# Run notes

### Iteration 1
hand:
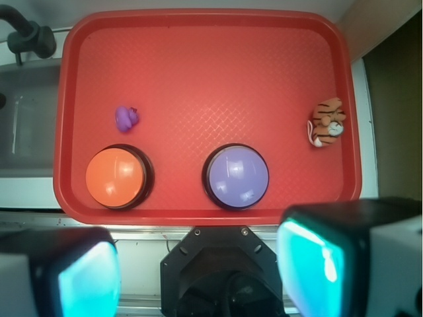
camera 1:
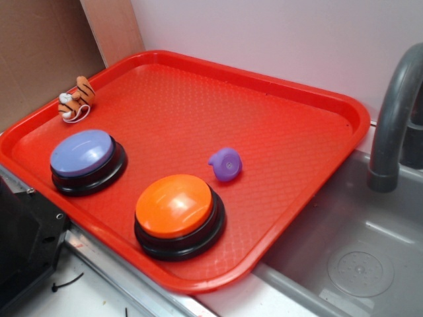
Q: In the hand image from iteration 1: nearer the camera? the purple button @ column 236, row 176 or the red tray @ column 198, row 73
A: purple button
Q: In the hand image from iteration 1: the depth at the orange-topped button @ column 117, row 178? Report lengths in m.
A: 0.255

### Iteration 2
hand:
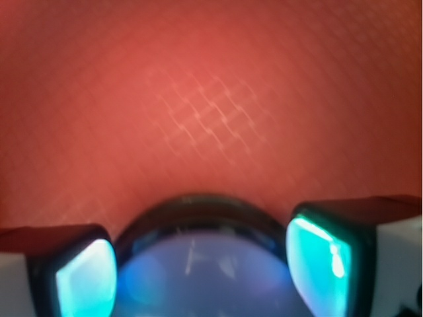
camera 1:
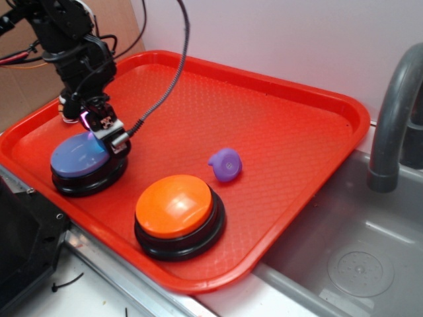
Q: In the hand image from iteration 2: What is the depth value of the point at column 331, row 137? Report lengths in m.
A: 0.090
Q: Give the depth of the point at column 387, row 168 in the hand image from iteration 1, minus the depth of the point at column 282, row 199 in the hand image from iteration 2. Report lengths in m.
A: 0.195
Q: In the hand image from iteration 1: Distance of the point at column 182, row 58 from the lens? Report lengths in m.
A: 0.301
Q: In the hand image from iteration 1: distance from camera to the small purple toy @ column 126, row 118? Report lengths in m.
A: 0.269
